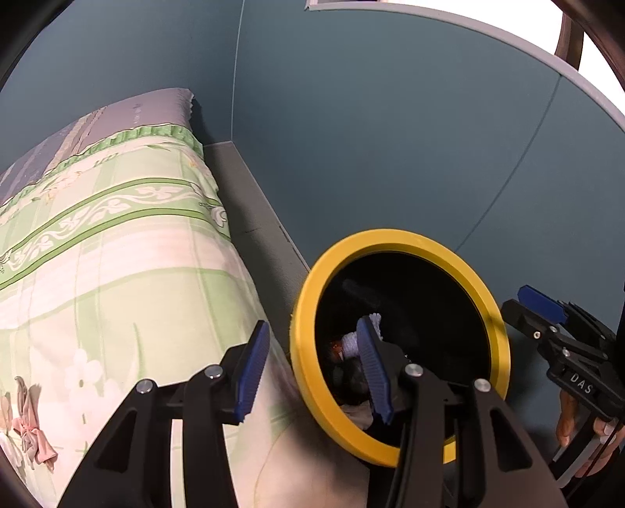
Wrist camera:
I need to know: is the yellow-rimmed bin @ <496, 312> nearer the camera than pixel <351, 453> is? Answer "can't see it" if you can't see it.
No
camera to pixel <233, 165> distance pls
1247 millimetres
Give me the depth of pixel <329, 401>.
161 millimetres
